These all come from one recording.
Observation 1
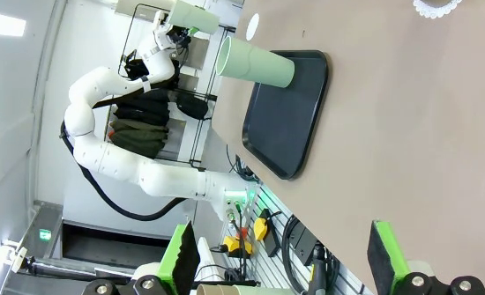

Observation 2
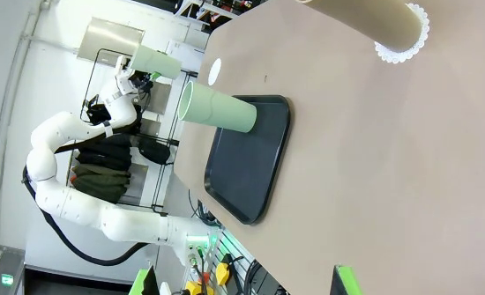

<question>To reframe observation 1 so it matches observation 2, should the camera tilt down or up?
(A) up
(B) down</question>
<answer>A</answer>
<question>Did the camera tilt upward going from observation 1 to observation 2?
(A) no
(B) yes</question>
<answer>B</answer>
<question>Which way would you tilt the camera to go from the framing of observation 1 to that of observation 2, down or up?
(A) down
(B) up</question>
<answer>B</answer>
